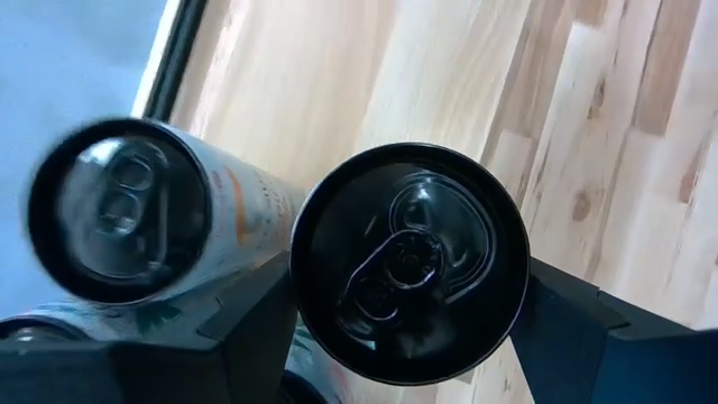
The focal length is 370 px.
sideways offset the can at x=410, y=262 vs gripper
Approximately 0.1 inches to the right.
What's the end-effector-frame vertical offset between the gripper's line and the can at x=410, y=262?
Just 0.4 inches up.
